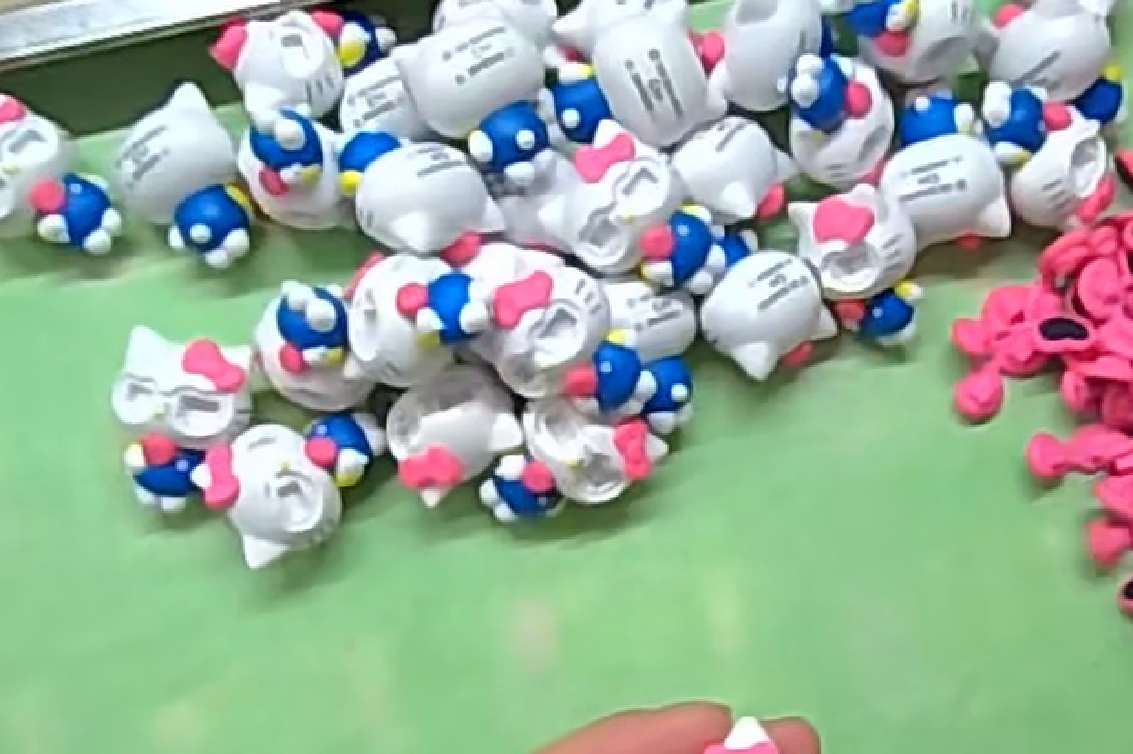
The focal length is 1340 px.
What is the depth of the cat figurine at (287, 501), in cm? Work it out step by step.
Edges: (207, 509), (375, 421)
Actual size ~ 3.8 cm
Size in pixels = sqrt((375 - 207)**2 + (509 - 421)**2) = 190 px
Depth = focal length * actual size / size in pixels = 1340 * 3.8 / 190 = 26.8 cm
